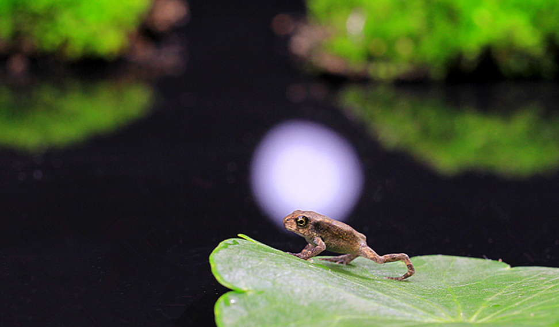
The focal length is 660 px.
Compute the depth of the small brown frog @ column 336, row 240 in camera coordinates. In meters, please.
0.108 m
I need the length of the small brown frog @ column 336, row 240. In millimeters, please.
23 mm
